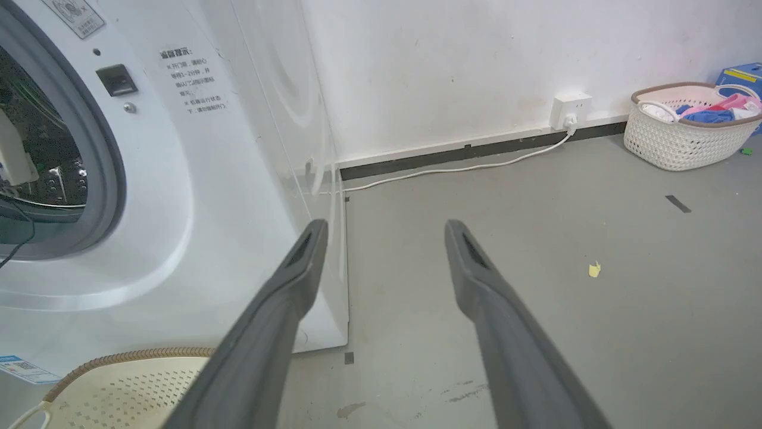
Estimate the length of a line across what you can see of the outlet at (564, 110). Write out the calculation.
Actual size ≈ 10.6 cm
Opposite edges: (551, 108), (587, 114)
Size in pixels = √((587 - 551)² + (114 - 108)²) = 36 px
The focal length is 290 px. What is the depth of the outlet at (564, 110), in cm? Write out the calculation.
Distance from the camera = focal length · actual size / size in pixels = 290 · 10.6 / 36 = 85.4 cm
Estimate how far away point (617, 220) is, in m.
0.659
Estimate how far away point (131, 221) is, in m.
0.311
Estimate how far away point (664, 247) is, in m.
0.590
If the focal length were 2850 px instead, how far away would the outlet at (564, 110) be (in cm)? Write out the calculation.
Distance from the camera = focal length · actual size / size in pixels = 2850 · 10.6 / 36 = 839.2 cm
